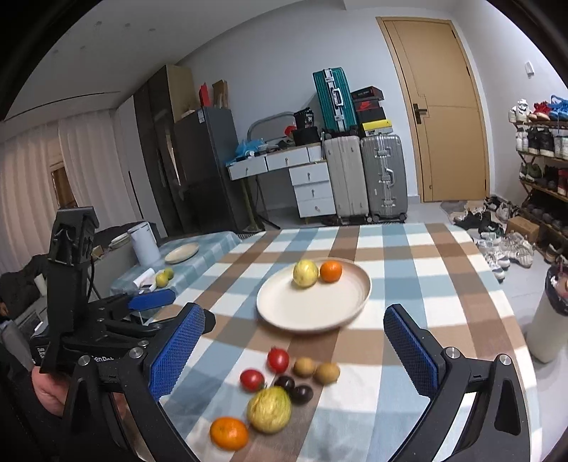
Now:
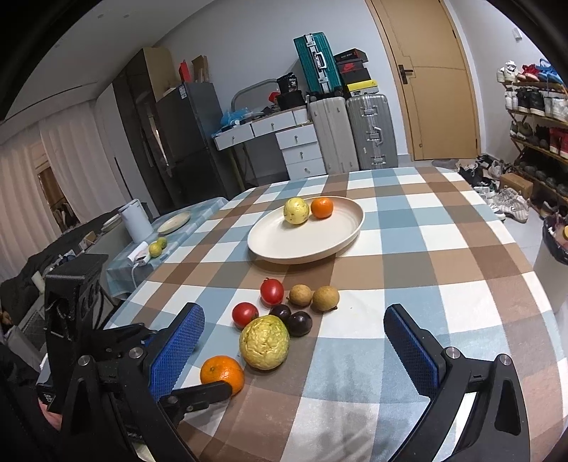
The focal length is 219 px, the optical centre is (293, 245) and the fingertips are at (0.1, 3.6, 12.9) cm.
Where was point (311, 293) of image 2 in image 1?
[314, 367]
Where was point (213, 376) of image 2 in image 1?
[222, 434]
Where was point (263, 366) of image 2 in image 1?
[267, 431]
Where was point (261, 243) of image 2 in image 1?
[270, 307]
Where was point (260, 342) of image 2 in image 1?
[267, 414]
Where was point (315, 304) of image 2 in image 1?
[316, 377]
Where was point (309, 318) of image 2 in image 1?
[311, 390]
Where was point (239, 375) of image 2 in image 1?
[244, 434]
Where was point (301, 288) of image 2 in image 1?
[305, 363]
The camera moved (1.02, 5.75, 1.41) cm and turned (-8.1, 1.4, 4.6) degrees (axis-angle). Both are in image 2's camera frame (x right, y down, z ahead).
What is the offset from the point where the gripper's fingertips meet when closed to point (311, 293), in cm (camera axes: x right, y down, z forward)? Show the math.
Match in image 1: (314, 367)
Lens distortion: too large to triangulate
Estimated depth ≈ 24.8 cm
Right of the camera = (x - centre x) × depth / focal length = (311 - 293) × 24.8 / 219 = 2.0 cm
Down from the camera = (y - centre y) × depth / focal length = (293 - 245) × 24.8 / 219 = 5.4 cm
From the fingertips = (right, down, depth) - fingertips = (2.0, 5.4, 24.8) - (0.1, 3.6, 12.9) = (1.9, 1.8, 11.9) cm
Between the fingers? no
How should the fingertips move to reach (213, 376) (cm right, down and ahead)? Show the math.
Match in image 1: (222, 434)
Lens distortion: too large to triangulate
Estimated depth ≈ 15.8 cm
Right of the camera ≈ -7.0 cm
Down from the camera ≈ 11.5 cm
From the fingertips = (right, down, depth) - fingertips = (-7.0, 11.5, 15.8) - (0.1, 3.6, 12.9) = (-7.1, 7.9, 2.9) cm
Between the fingers? no
